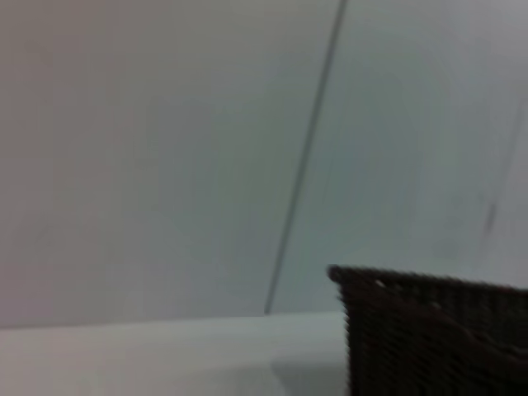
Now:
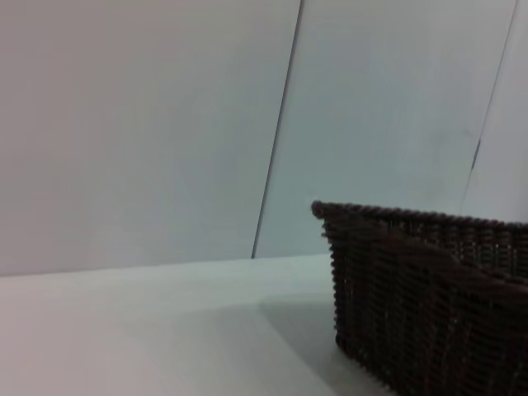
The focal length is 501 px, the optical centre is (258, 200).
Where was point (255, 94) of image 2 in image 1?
[275, 155]
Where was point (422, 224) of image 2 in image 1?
[437, 290]
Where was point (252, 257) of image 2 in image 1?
[267, 312]
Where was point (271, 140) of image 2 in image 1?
[288, 199]
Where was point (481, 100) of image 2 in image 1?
[496, 165]
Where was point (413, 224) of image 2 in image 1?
[428, 290]
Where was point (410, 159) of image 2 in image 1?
[425, 220]
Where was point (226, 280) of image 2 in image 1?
[240, 336]
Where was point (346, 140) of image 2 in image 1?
[361, 200]
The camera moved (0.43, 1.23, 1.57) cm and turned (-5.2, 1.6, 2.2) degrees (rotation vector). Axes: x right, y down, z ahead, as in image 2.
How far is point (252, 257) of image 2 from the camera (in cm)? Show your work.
Same point in image 1: (267, 312)
Lens distortion: small
With the camera's turn undone = (267, 312) rotated by (5.2, -1.6, -2.2) degrees = (256, 265)
Disparity in y = 265 − 257 = 8 px, too small to triangulate
Estimated depth ≈ 59.7 cm
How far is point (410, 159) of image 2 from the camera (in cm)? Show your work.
Same point in image 1: (425, 220)
Lens distortion: small
With the camera's turn undone = (425, 220) rotated by (5.2, -1.6, -2.2) degrees = (410, 168)
Disparity in y = 168 − 159 = 9 px, too small to triangulate
Estimated depth ≈ 70.0 cm
